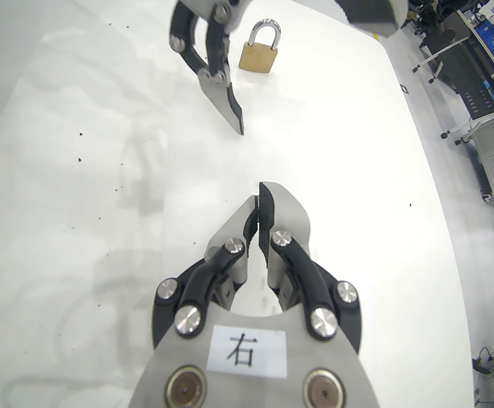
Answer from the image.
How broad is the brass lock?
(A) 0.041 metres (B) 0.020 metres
(A)
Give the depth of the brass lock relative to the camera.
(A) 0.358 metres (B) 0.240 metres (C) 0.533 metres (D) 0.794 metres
(B)
